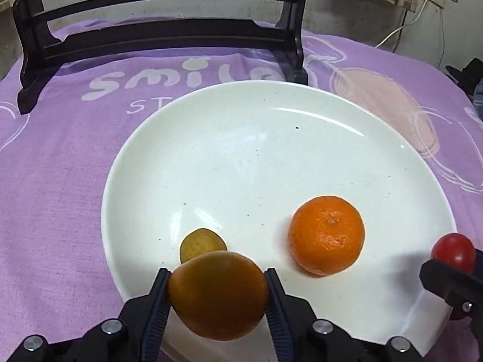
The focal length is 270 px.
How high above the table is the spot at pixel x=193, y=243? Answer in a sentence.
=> The spot at pixel x=193, y=243 is 0.025 m above the table.
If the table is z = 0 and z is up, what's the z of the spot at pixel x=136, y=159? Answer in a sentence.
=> The spot at pixel x=136, y=159 is 0.019 m above the table.
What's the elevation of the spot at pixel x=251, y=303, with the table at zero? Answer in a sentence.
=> Measured up from the table, the spot at pixel x=251, y=303 is at 0.056 m.
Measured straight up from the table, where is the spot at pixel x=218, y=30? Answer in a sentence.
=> Relative to the table, the height of the spot at pixel x=218, y=30 is 0.036 m.
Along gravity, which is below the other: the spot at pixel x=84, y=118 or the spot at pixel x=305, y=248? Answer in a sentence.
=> Of the spot at pixel x=84, y=118 and the spot at pixel x=305, y=248, the spot at pixel x=84, y=118 is lower.
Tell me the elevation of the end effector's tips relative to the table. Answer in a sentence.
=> To bring its tips level with the table, the hand must descend 0.025 m.
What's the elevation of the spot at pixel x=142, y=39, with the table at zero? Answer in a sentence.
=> The spot at pixel x=142, y=39 is 0.029 m above the table.
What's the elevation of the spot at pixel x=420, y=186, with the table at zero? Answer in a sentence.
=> Relative to the table, the height of the spot at pixel x=420, y=186 is 0.017 m.
